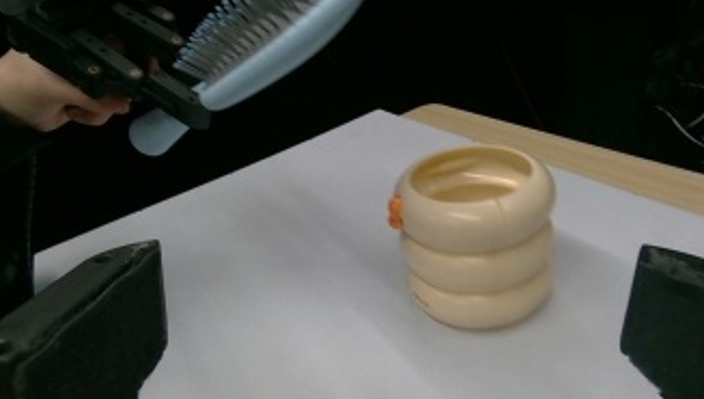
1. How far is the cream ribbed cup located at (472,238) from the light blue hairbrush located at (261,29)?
16.1cm
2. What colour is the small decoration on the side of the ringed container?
Orange
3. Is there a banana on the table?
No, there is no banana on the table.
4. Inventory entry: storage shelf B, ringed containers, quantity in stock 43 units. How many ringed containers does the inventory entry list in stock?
43 units
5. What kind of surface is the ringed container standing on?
It is standing on a flat white tabletop.
